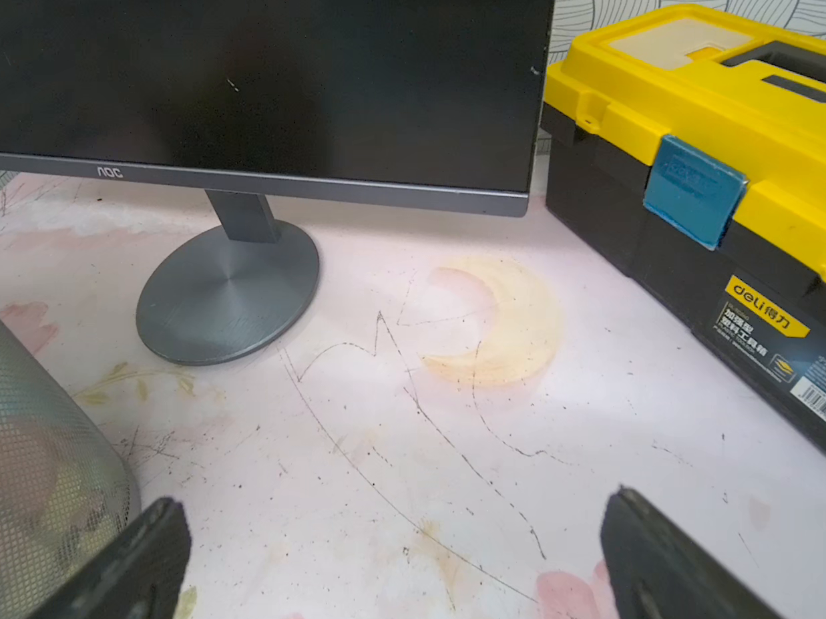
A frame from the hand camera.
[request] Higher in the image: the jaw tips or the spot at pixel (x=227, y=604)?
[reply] The jaw tips
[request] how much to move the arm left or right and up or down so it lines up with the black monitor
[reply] Left 8.1 centimeters, up 8.2 centimeters
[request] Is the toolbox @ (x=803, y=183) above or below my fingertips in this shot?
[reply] Above
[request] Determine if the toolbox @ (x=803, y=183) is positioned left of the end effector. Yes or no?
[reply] No
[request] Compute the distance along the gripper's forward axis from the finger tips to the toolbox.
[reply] 19.4 centimeters
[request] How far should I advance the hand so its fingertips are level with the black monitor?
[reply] 20.9 centimeters
